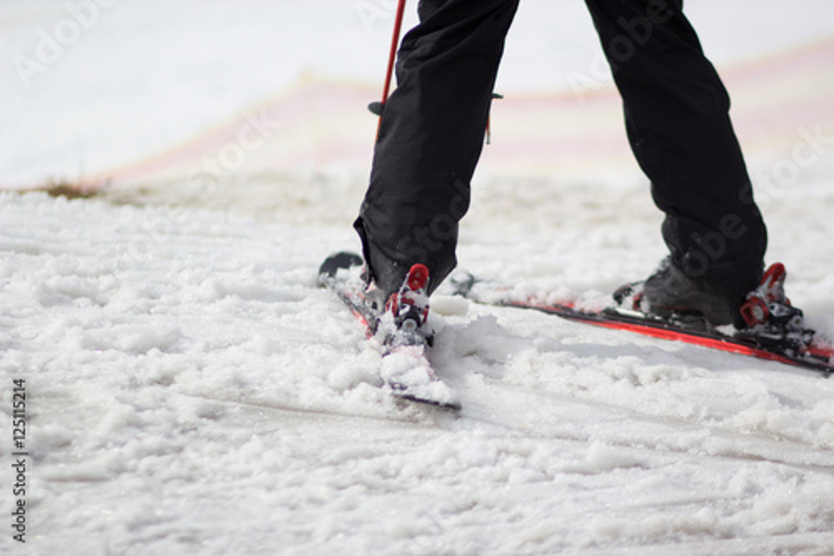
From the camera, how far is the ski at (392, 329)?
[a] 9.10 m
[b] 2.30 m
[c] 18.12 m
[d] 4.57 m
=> [b] 2.30 m
